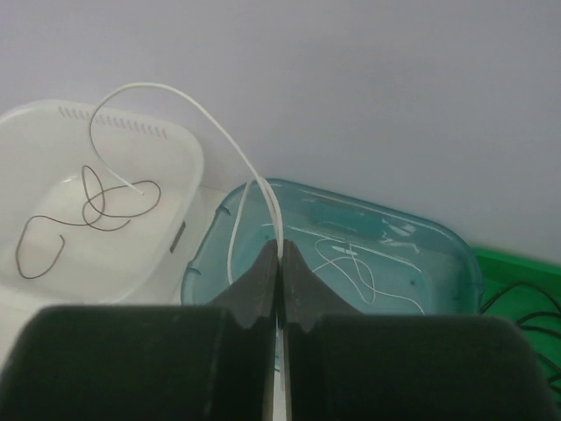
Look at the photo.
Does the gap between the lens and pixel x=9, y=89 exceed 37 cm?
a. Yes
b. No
a. Yes
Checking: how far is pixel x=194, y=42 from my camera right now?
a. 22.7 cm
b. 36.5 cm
b. 36.5 cm
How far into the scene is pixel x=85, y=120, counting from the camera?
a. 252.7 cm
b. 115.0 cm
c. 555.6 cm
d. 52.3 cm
d. 52.3 cm
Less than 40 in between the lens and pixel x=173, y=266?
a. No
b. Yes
b. Yes
